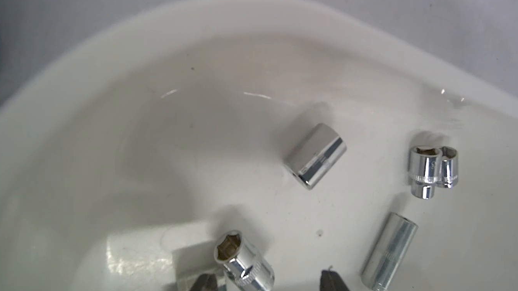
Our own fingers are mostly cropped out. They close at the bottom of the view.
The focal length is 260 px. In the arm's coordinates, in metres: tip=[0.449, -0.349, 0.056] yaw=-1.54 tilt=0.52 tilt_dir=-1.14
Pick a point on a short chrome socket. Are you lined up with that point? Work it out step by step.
Short chrome socket: at (237, 256)
Spot straight below the gripper: (234, 242)
Gap right in the image ≈ 0.001 m
Gap up in the image ≈ -0.005 m
Image right, in the arm's axes = (cos(yaw), sin(yaw)) = (cos(-1.54), sin(-1.54)) = (0.031, -1.000)
Image up, in the arm's axes = (-sin(yaw), cos(yaw)) = (1.000, 0.031)
Move = gap right × image right + gap up × image up = 0.001 × (0.031, -1.000) + (-0.005) × (1.000, 0.031) = (-0.005, -0.001) m
Target = tip + move = (0.449, -0.349) + (-0.005, -0.001) = (0.444, -0.350) m
Length of the move = √((-0.005)² + (-0.001)²) = 0.005 m
Lined up (within 0.02 m)? 0.005 < 0.02, so yes
